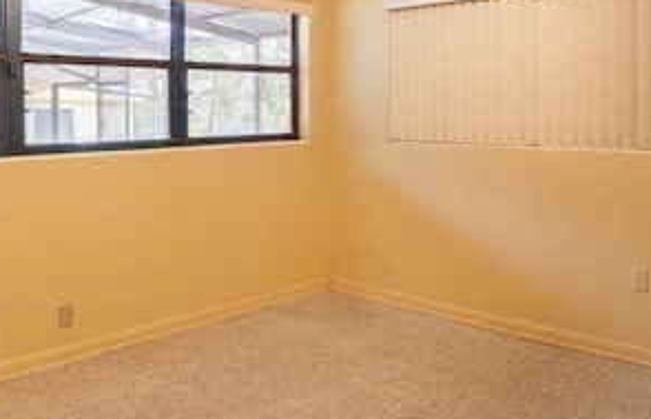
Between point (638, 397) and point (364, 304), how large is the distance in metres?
2.10

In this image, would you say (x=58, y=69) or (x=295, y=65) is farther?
(x=295, y=65)

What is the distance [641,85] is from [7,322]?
348 centimetres

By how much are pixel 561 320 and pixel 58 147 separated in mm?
2961

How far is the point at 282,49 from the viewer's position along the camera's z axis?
5.20m

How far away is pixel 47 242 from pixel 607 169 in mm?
3024

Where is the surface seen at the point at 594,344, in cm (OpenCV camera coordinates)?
(150, 75, 401)

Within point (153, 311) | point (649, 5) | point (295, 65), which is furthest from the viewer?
point (295, 65)

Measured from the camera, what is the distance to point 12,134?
12.5ft

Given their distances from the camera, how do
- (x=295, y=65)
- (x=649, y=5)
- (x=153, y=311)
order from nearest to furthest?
(x=649, y=5) < (x=153, y=311) < (x=295, y=65)

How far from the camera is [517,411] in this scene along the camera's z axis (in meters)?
3.25

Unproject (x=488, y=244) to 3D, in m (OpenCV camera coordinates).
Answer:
(1.01, 0.22, 4.48)

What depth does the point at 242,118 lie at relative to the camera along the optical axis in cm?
502

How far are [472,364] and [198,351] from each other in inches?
59.7

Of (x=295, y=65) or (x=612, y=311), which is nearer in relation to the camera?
(x=612, y=311)

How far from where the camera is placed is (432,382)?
3.63 metres

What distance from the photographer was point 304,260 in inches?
210

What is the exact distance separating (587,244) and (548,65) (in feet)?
3.44

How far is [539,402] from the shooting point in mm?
3348

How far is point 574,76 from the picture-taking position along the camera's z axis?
157 inches

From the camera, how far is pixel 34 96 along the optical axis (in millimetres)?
3900

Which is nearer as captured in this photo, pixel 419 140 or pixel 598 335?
pixel 598 335

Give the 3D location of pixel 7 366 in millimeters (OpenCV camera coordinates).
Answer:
(-1592, 787, 3805)
